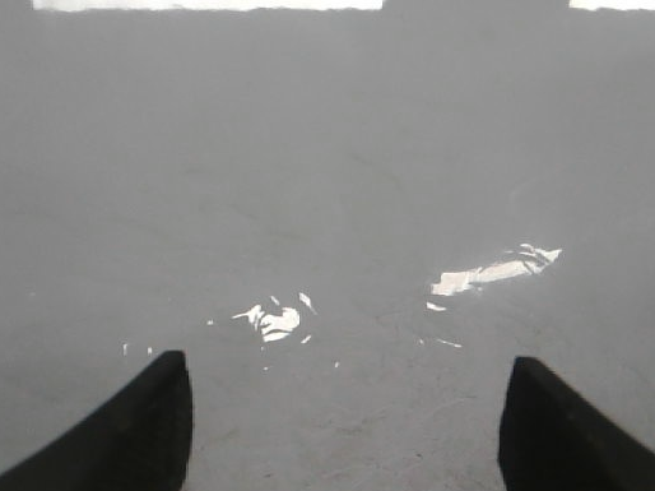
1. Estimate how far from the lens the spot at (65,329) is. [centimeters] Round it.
around 18 centimeters
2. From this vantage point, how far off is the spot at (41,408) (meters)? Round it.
around 0.17 meters
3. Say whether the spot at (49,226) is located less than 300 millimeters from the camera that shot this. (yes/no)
yes
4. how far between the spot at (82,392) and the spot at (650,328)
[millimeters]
around 212 millimeters
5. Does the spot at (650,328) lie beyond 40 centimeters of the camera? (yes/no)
no
